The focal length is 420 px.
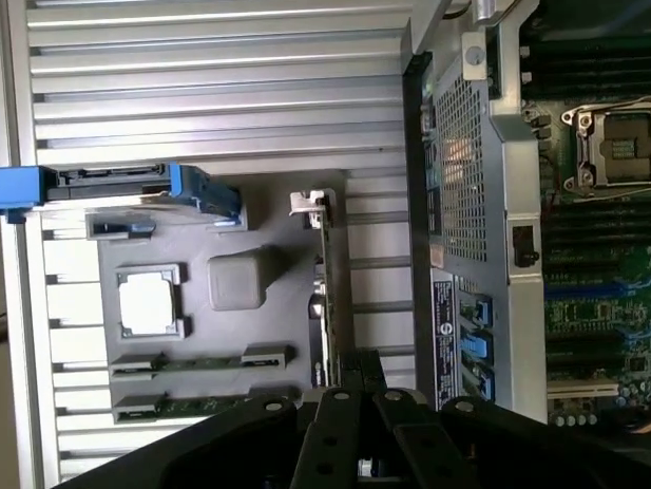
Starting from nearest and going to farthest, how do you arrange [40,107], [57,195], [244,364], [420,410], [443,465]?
[443,465] → [420,410] → [57,195] → [244,364] → [40,107]

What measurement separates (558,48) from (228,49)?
27.9 cm

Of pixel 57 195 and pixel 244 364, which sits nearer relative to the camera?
pixel 57 195

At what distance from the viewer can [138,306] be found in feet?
1.130

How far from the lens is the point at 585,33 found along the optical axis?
33.4cm

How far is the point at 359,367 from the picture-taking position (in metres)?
0.139

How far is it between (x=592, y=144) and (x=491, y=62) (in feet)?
0.600

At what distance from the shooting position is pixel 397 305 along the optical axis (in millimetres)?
365

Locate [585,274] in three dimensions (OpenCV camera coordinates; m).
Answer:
(0.218, 0.025, 0.345)

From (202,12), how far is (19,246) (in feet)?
0.862

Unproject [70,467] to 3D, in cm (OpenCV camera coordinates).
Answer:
(-23.1, 20.1, 37.2)

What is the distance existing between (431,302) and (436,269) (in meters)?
0.028

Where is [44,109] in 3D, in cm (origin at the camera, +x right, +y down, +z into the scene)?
(-24.8, -11.9, 36.5)

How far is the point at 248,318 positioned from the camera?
356mm

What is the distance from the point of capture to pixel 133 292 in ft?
1.130

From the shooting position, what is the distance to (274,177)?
35.7 cm

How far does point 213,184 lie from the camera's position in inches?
9.86

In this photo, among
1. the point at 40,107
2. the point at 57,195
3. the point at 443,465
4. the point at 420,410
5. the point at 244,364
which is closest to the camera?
the point at 443,465

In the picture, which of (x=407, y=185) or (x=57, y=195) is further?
(x=407, y=185)

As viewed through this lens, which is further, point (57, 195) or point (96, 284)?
point (96, 284)

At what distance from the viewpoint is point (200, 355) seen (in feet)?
1.176

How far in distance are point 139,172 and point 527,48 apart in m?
0.301
